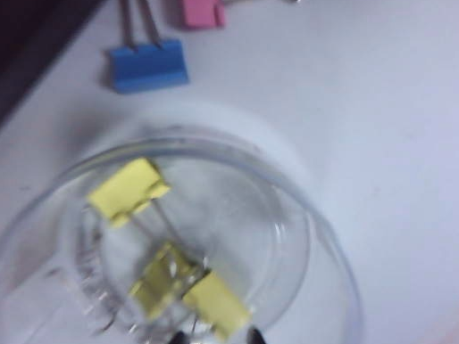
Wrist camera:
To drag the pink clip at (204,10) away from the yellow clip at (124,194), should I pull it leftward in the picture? No
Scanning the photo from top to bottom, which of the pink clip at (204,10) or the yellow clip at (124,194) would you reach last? The yellow clip
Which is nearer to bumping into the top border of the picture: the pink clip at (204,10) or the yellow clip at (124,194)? The pink clip
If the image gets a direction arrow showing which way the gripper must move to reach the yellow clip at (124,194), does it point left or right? Left
